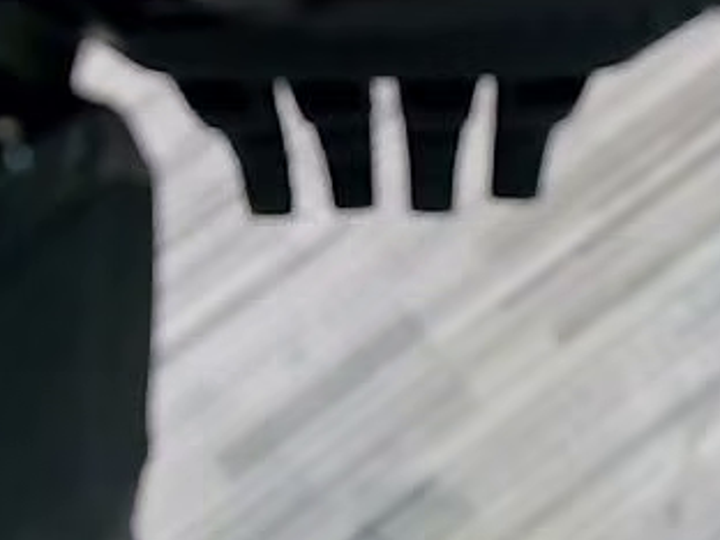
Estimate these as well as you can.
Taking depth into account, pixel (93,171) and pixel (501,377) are 23.3 inches apart.
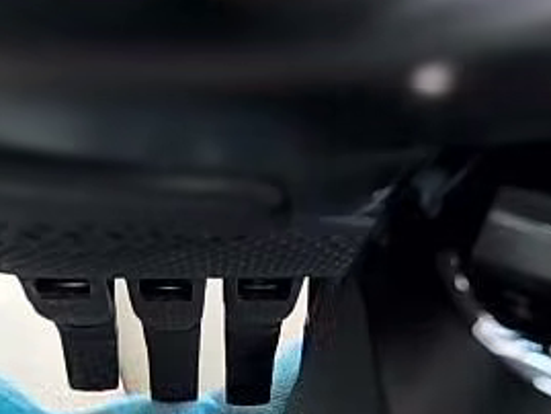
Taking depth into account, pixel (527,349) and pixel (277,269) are 1.7 inches apart.
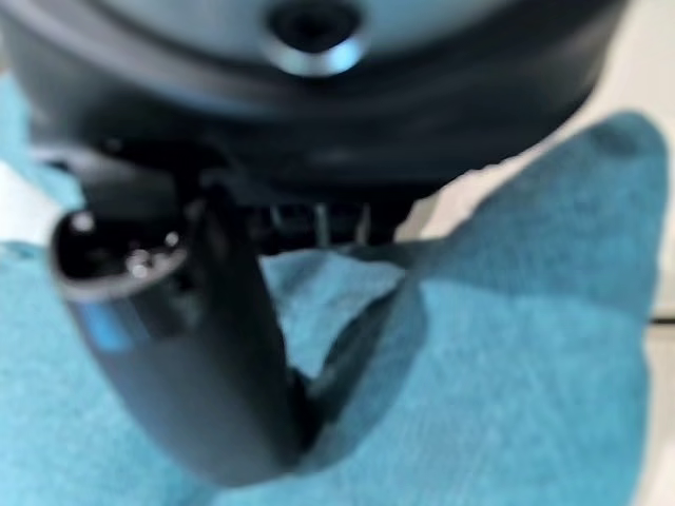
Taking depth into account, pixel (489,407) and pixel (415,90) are 2.9 inches apart.
